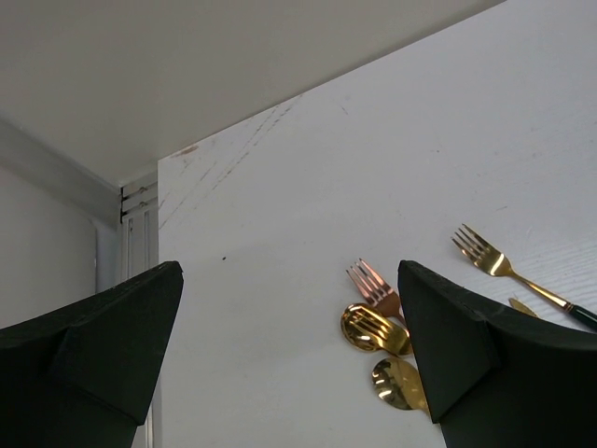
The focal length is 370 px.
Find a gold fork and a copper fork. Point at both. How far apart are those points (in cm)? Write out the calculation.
Gold fork: at (486, 257), depth ≈ 33.5 cm
Copper fork: at (374, 288), depth ≈ 35.8 cm
Offset across the image ≈ 10.4 cm
Depth offset = 35.8 - 33.5 = 2.3 cm
Distance = √(offset across the image² + depth offset²) = √(10.4² + 2.3²) = 10.7 cm
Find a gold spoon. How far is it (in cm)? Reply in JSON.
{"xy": [395, 377], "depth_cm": 31.7}
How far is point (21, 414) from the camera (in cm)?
6.8
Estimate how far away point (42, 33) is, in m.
0.386
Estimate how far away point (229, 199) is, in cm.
48.6
